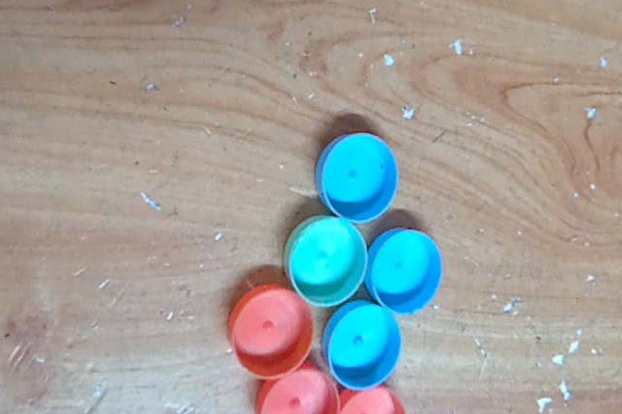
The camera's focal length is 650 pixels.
If motion from the red cap at <273, 323>'s position to the blue cap at <402, 259>'s position continued one more equal step, would it end up to the left or right of the blue cap at <402, 259>?
right
If y coordinates were measured upward from the bottom edge of the photo, which of the blue cap at <402, 259> or the red cap at <273, 323> would have the smaller y?
the red cap
To move the view from the blue cap at <402, 259> over to the red cap at <273, 323>, should the frame pan right or left?
left
